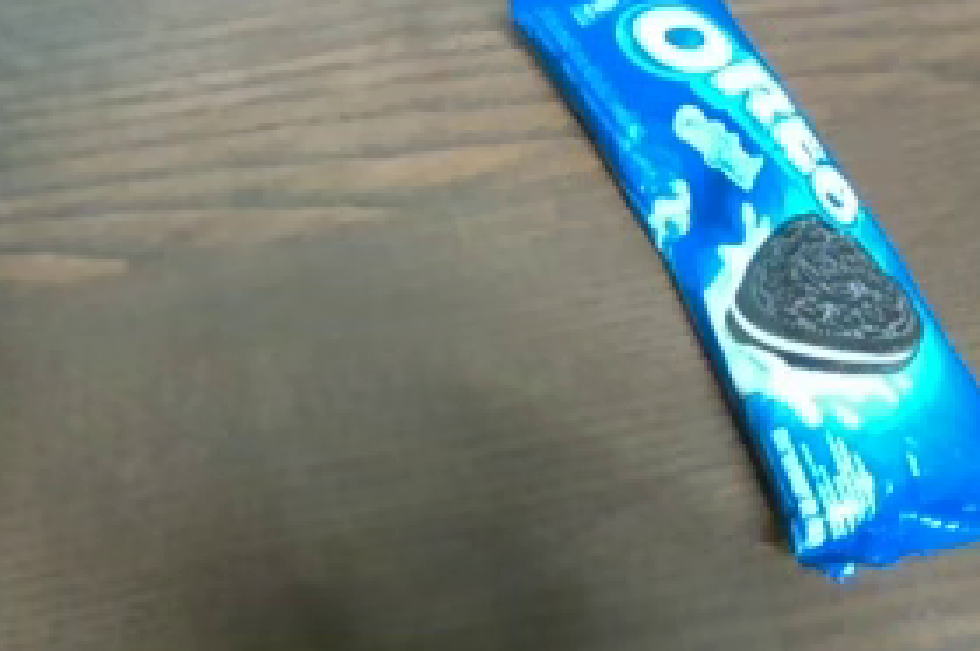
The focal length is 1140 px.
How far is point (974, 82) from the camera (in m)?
0.332
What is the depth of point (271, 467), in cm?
28.0
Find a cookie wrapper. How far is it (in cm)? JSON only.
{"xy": [897, 474], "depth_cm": 24.2}
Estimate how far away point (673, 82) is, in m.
0.301
